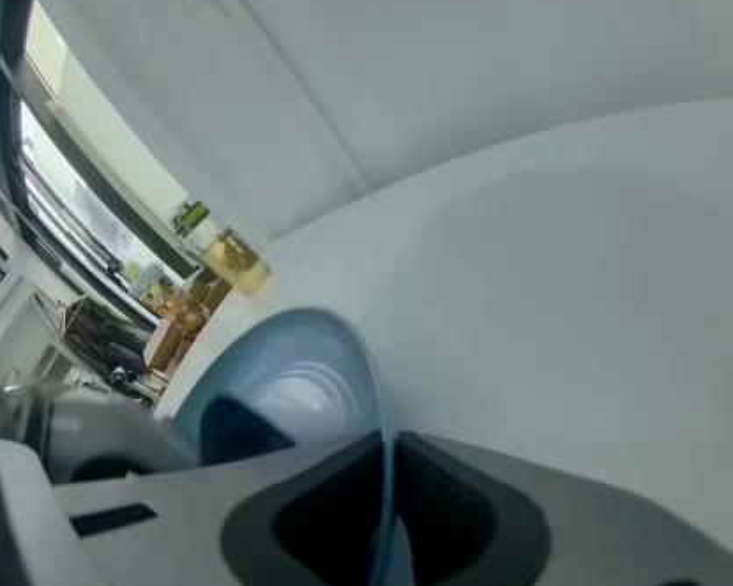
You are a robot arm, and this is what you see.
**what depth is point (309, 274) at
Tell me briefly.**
Looking through the camera, point (309, 274) is about 0.358 m away.

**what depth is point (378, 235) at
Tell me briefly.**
Looking through the camera, point (378, 235) is about 0.315 m away.

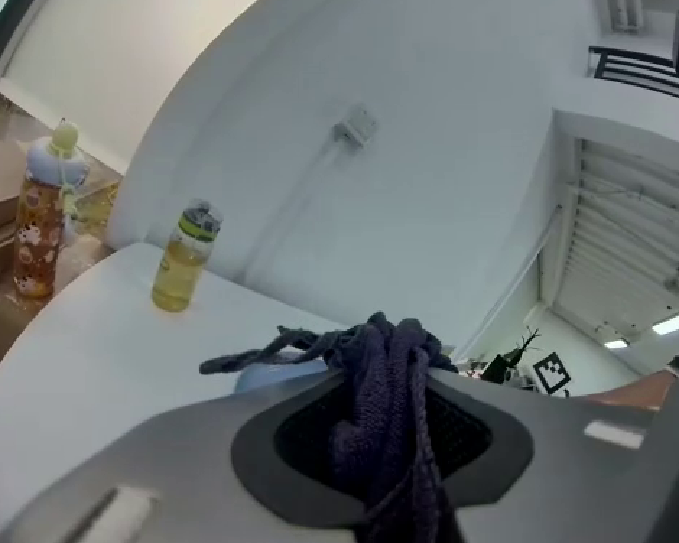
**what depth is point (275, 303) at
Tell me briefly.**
Looking through the camera, point (275, 303) is about 0.587 m away.

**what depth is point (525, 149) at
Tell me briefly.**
Looking through the camera, point (525, 149) is about 0.802 m away.

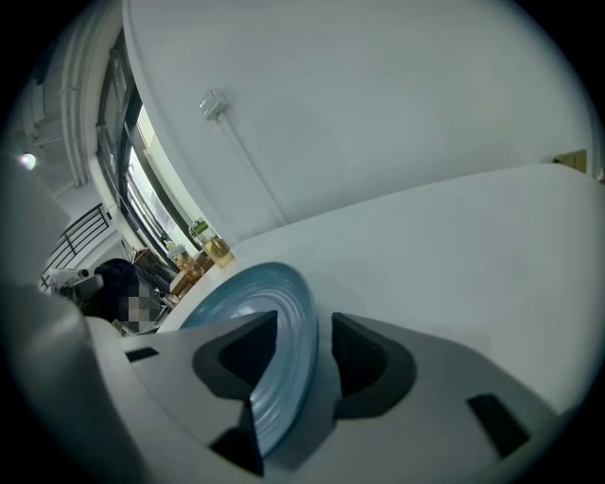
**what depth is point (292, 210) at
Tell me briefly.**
Looking through the camera, point (292, 210) is about 0.488 m away.

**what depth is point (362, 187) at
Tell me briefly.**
Looking through the camera, point (362, 187) is about 0.373 m away.

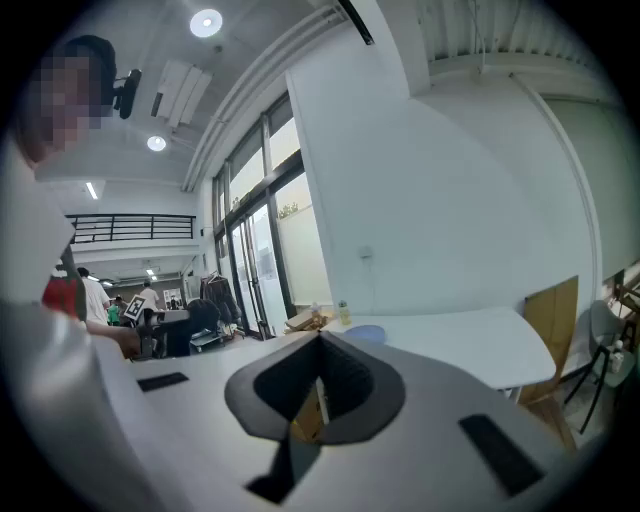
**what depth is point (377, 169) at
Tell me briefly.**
Looking through the camera, point (377, 169) is about 1.011 m away.

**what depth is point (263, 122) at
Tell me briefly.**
Looking through the camera, point (263, 122) is about 2.394 m away.

